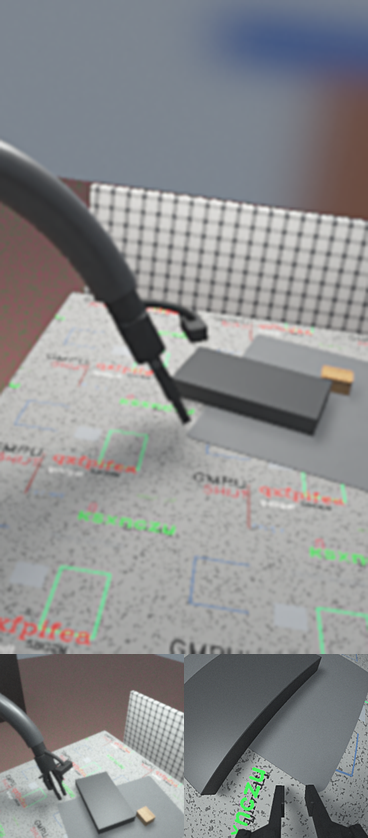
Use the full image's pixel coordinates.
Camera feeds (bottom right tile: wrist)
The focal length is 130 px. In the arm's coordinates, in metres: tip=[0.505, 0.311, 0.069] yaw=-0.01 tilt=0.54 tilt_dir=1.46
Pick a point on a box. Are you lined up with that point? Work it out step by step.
Box: at (226, 712)
Spot straight below the gripper: (292, 791)
Gap right in the image ≈ -0.067 m
Gap up in the image ≈ 0.073 m
Image right, in the arm's axes = (cos(yaw), sin(yaw)) = (cos(-0.01), sin(-0.01)) = (1.000, -0.010)
Image up, in the arm's axes = (-sin(yaw), cos(yaw)) = (0.010, 1.000)
Move = gap right * image right + gap up * image up = -0.067 * (1.000, -0.010) + 0.073 * (0.010, 1.000) = (-0.066, 0.074) m
Goal = tip + move = (0.505, 0.311) + (-0.066, 0.074) = (0.439, 0.385) m
Length of the move = sqrt((-0.066)^2 + 0.074^2) = 0.099 m
Lined up (within 0.02 m)? 0.099 >= 0.02, so no
